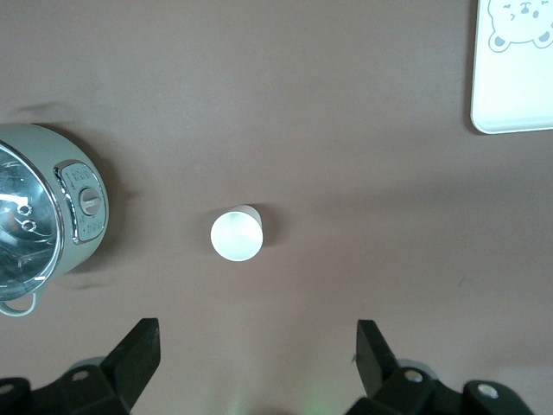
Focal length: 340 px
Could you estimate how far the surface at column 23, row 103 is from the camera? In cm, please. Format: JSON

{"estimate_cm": 53.2}

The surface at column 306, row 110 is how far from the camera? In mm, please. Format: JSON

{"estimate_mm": 521}

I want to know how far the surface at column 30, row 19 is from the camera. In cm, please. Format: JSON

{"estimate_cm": 50.0}

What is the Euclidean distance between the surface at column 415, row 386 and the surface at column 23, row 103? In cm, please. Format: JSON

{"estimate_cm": 66.3}

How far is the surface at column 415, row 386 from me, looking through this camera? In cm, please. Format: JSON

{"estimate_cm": 9.9}

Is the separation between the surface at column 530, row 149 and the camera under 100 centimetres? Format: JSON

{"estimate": true}

